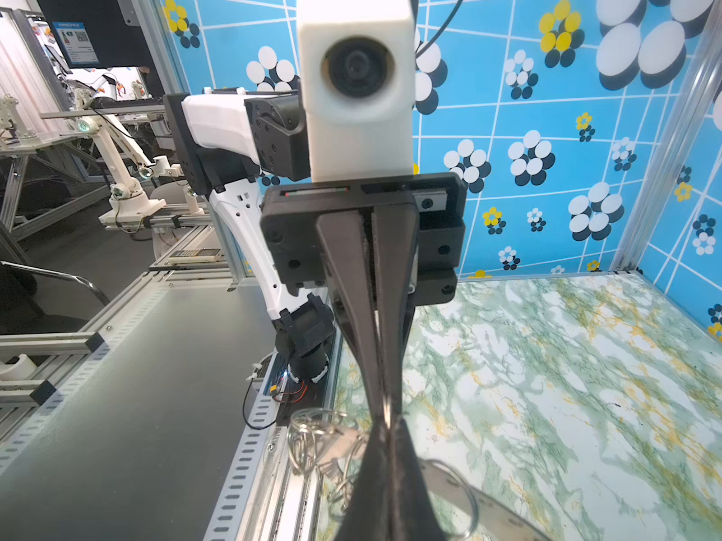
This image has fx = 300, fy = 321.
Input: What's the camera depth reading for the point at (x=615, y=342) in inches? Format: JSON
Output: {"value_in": 21.9}
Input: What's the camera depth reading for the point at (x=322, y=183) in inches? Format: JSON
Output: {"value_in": 6.1}
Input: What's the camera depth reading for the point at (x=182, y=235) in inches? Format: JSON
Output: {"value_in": 44.1}
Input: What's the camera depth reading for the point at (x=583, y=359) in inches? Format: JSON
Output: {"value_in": 21.0}
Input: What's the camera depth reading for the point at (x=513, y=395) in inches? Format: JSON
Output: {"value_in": 19.3}
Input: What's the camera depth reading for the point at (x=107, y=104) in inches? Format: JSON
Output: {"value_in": 31.3}
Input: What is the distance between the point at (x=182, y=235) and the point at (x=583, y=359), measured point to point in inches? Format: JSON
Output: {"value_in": 48.4}
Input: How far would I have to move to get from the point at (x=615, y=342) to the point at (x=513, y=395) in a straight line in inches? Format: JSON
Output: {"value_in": 10.0}
